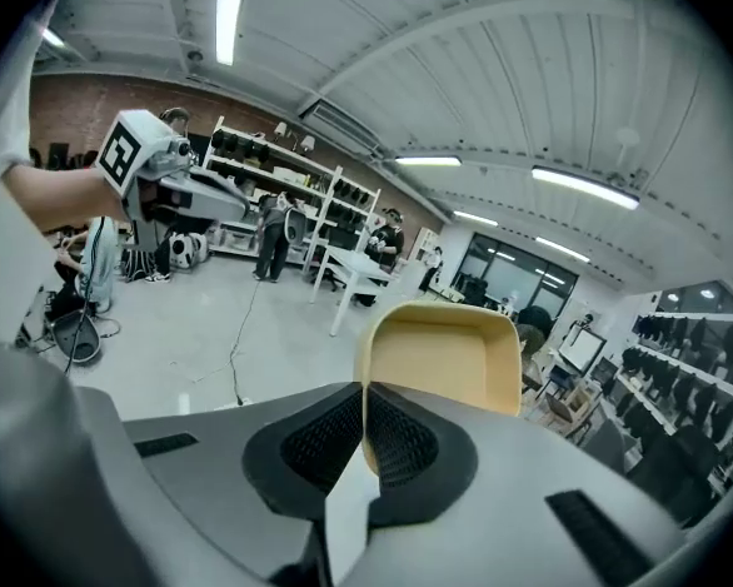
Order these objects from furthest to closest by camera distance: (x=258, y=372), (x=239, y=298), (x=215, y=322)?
(x=239, y=298)
(x=215, y=322)
(x=258, y=372)

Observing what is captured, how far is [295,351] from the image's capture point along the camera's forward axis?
163.2 centimetres

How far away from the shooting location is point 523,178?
227.2 cm

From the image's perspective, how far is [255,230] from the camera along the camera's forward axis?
2.896m

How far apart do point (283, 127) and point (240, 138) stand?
27.24 inches

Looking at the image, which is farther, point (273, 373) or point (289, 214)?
point (289, 214)

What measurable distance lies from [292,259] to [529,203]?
484.4 centimetres

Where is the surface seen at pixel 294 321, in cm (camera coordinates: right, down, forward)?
(-81.0, 31.1, 205.3)

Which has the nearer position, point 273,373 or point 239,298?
point 273,373

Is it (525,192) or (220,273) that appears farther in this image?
(525,192)

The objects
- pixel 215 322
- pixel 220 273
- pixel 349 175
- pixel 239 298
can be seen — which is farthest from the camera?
pixel 349 175

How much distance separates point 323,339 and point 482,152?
135.22 inches

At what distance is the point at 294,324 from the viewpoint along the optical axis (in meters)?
1.989

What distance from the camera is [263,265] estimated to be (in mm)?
2391

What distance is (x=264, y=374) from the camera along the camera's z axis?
125.3 centimetres

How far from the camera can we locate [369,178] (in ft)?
14.019

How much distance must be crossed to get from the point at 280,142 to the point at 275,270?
2354 millimetres

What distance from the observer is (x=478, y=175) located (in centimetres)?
304.5

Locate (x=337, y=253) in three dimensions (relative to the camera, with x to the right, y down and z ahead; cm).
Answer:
(-34.5, -47.1, 218.7)

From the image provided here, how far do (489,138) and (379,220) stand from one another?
9.602ft

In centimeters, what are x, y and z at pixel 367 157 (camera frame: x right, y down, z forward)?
(1.9, -312.0, 379.9)

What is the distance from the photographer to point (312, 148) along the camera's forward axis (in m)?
2.716

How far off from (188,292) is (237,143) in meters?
2.226
